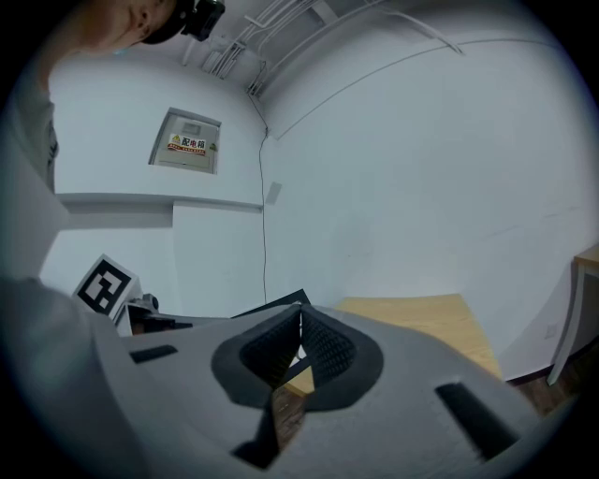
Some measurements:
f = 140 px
point [370, 283] depth from viewpoint - 69.1 centimeters
point [279, 229] range from camera - 115.0 centimeters
extra depth of point [277, 115] over point [385, 308] - 63.2 centimeters
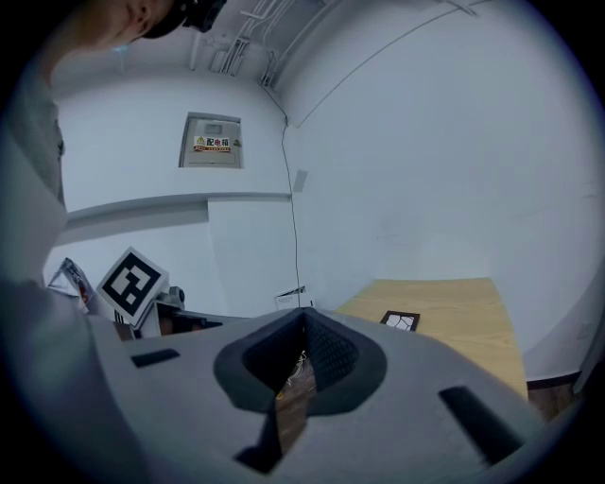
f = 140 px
point [300, 165] depth from viewpoint - 110.0 centimeters
point [354, 190] range from camera - 82.6 centimeters
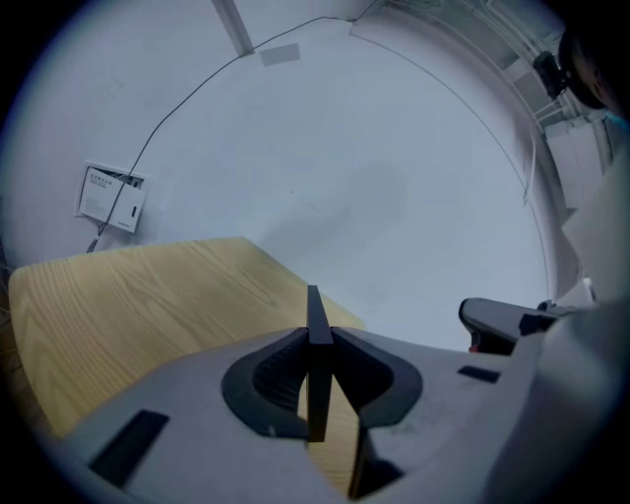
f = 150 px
point [426, 131] depth from viewpoint - 46.2 centimeters
point [306, 148] range from camera - 49.1 centimeters
